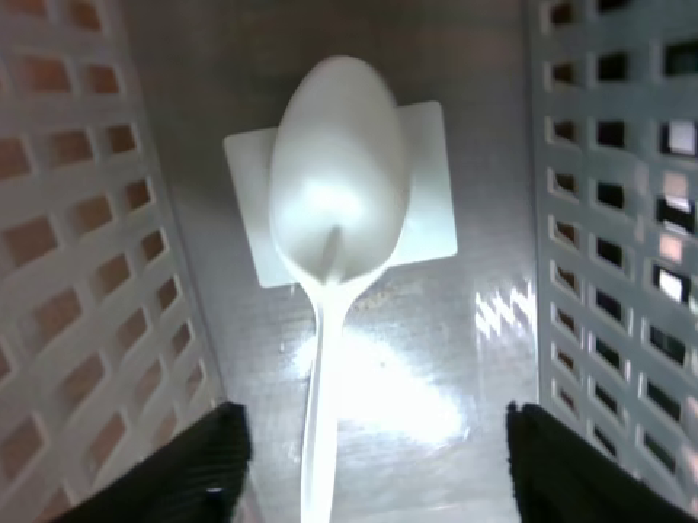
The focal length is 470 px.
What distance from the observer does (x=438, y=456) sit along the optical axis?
0.165m

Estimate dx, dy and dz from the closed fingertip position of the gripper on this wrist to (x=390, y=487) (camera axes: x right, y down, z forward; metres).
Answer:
(0.011, 0.047, 0.073)

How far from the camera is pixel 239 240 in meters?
0.142

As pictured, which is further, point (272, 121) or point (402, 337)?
point (402, 337)

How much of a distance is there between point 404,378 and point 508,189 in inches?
2.70

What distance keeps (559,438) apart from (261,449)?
0.371 ft

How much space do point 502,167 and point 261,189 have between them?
6.9cm

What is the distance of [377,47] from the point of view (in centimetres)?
12.2

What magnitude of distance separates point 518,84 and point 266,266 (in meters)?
0.088

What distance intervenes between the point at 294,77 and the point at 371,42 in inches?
0.86

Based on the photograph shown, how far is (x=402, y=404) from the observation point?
0.158 meters

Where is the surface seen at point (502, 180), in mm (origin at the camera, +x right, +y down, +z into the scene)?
(44, -23, 134)

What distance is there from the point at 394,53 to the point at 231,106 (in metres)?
0.045

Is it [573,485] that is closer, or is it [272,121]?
[573,485]

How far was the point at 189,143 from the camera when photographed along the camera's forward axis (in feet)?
0.428

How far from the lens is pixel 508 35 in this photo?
12.1cm

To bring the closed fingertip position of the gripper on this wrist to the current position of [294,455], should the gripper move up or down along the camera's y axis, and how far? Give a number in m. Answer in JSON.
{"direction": "down", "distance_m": 0.032}

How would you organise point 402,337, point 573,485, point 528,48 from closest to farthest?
point 573,485 < point 528,48 < point 402,337

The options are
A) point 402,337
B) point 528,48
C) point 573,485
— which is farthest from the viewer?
point 402,337

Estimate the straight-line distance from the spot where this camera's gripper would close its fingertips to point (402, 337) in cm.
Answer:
5.8

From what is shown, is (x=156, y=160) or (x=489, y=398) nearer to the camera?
(x=156, y=160)

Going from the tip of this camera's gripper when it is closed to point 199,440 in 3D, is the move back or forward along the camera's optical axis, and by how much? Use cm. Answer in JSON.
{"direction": "back", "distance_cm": 1.9}

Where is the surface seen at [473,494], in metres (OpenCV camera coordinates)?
(0.046, 0.086, 0.171)

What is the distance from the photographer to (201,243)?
0.143m

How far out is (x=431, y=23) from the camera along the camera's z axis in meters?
0.120

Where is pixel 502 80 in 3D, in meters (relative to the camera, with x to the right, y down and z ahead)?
(0.041, -0.049, 0.125)

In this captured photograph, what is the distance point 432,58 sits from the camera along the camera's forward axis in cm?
12.3
